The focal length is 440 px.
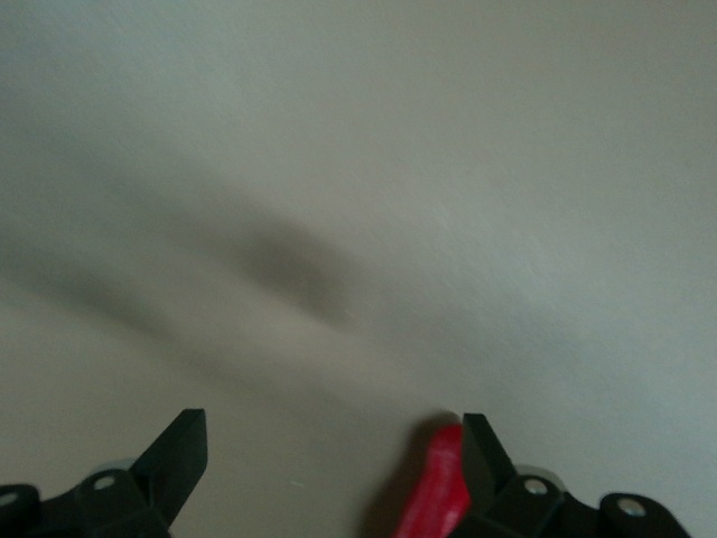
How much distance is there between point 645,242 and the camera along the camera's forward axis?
0.762ft

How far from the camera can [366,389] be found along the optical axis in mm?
232

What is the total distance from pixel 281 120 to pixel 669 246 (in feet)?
0.703

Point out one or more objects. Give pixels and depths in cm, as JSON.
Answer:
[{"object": "chili pepper", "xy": [439, 494], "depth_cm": 23.5}]

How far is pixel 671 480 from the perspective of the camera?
272mm

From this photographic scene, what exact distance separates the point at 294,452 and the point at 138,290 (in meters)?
0.117

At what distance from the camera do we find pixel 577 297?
0.771 feet

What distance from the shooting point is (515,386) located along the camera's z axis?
24.3 centimetres

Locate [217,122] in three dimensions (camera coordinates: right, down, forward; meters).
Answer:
(-0.065, -0.068, 0.194)

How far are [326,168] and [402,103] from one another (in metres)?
0.046

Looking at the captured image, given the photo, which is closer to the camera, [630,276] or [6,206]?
[6,206]

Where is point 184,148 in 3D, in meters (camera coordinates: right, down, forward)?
(-0.080, -0.056, 0.195)

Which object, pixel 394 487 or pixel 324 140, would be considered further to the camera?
pixel 394 487

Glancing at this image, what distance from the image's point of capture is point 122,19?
0.180 m

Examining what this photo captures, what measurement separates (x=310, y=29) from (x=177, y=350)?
6.42 inches

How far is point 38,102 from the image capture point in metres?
0.183

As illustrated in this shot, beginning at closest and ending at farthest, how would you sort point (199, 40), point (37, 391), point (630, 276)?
point (199, 40) → point (37, 391) → point (630, 276)

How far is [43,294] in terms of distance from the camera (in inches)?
7.93
